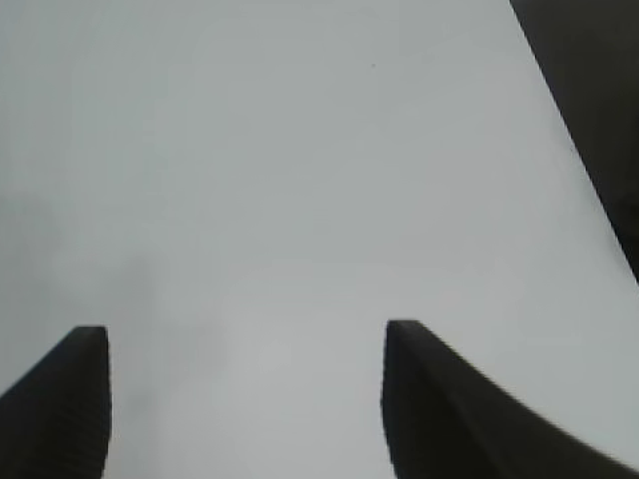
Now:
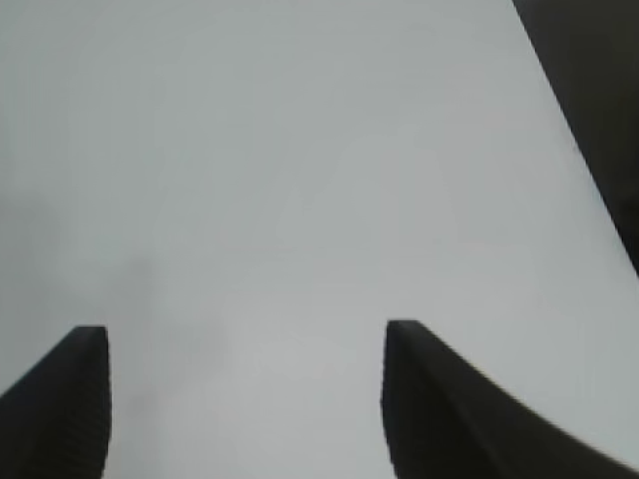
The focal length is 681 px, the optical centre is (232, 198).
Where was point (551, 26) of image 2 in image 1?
[548, 27]
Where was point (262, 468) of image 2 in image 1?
[260, 470]
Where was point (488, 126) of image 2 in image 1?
[487, 127]
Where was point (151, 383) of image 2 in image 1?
[150, 384]
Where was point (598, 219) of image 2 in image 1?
[595, 221]
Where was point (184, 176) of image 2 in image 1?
[183, 177]
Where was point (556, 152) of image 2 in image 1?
[554, 154]
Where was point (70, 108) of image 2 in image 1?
[68, 108]
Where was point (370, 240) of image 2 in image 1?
[368, 241]
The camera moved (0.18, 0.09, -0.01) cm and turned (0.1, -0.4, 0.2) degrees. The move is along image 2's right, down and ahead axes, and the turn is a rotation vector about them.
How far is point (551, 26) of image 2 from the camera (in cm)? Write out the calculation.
Same point in image 1: (548, 27)
Lens distortion: small
Without the rotation = (548, 27) rotated by (-0.1, 0.4, -0.2) degrees = (553, 27)
Parallax in x = 553 - 551 = 2 px, too small to triangulate
Depth: about 70.6 cm
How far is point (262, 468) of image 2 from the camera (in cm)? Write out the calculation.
Same point in image 1: (260, 470)
Lens distortion: small
Without the rotation = (260, 470) rotated by (-0.1, 0.4, -0.2) degrees = (266, 471)
Parallax in x = 266 - 262 = 4 px, too small to triangulate
Depth: about 30.3 cm
